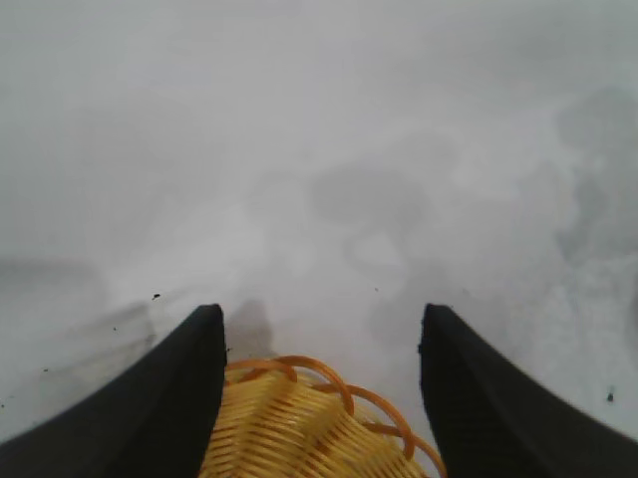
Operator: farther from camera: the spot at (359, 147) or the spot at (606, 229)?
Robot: the spot at (606, 229)
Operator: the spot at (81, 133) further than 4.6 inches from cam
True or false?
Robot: true
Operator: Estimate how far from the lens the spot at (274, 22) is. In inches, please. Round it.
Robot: 10 inches
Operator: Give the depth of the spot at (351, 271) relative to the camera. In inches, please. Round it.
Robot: 10 inches
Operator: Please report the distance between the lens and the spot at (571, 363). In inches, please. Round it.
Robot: 11 inches
